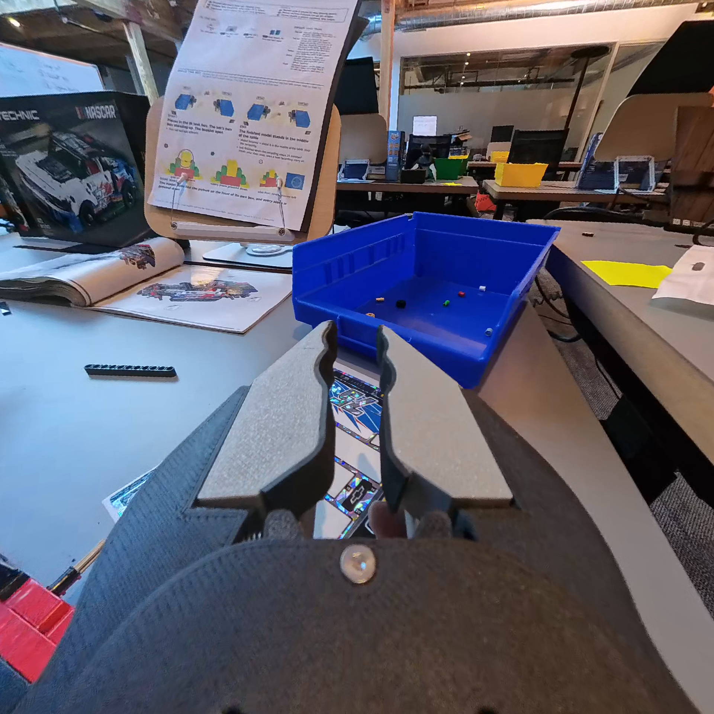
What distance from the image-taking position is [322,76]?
482mm

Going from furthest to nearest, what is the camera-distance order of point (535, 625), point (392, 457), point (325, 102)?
point (325, 102)
point (392, 457)
point (535, 625)

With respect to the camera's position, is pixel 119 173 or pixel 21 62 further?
pixel 21 62

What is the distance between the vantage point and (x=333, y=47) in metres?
0.490

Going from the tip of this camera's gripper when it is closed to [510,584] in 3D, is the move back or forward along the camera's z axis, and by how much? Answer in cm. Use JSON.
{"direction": "back", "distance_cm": 10.5}

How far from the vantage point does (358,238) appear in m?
0.381

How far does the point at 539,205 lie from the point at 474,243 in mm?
1358

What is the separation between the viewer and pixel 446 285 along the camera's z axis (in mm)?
487

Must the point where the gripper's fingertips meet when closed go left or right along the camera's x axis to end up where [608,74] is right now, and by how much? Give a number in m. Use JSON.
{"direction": "right", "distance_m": 3.844}

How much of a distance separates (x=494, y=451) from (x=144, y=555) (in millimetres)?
76

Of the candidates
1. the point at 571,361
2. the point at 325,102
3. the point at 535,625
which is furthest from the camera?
the point at 571,361

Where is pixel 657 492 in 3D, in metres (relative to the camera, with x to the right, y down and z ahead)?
(0.308, 0.139, 0.308)

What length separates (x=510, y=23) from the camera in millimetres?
4584

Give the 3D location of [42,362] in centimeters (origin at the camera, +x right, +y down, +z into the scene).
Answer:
(-32.1, 0.6, 30.6)

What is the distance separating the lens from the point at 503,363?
0.313m

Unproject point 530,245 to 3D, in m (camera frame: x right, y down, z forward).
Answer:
(0.239, -0.153, 0.413)

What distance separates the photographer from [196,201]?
51.2 centimetres

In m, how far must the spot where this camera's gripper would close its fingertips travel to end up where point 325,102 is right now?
0.512

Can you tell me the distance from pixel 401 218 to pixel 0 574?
1.606 ft

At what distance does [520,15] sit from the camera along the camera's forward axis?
4479 millimetres

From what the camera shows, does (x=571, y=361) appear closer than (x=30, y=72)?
Yes

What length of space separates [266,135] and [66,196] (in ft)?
1.629

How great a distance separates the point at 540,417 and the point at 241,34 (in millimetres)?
744

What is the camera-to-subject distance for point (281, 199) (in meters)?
0.495

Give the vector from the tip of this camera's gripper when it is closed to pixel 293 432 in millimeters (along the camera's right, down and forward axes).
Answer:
(-16, 34, -74)

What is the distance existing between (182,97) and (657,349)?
0.725 m

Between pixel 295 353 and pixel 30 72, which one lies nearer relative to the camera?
pixel 295 353
